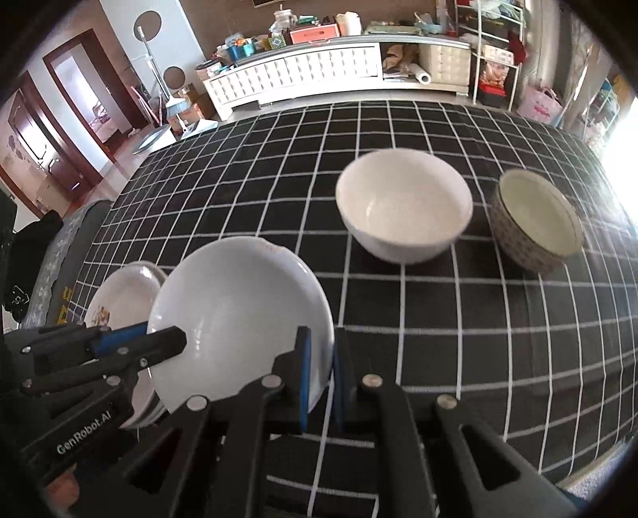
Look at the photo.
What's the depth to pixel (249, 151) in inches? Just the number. 13.9
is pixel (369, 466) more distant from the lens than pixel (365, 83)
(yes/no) No
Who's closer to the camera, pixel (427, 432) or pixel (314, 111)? pixel (427, 432)
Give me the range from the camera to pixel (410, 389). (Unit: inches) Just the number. 6.4
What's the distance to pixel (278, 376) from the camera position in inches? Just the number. 3.1
